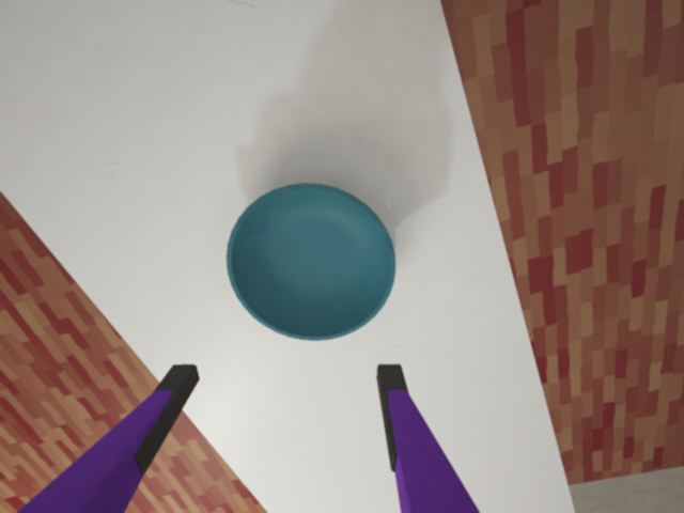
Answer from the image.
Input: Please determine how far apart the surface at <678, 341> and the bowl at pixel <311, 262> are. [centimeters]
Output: approximately 28 centimeters
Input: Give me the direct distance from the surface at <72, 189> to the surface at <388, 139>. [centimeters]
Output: approximately 20 centimeters
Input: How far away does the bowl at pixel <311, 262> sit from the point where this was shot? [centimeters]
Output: approximately 19 centimeters
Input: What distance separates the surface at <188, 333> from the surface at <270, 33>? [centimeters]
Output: approximately 21 centimeters
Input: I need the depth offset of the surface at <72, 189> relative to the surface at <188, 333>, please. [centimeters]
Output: approximately -4 centimeters
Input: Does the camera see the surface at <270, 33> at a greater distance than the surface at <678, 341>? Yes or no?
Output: no
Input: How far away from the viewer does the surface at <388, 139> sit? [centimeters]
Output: approximately 17 centimeters
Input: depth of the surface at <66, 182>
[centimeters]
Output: approximately 18 centimeters
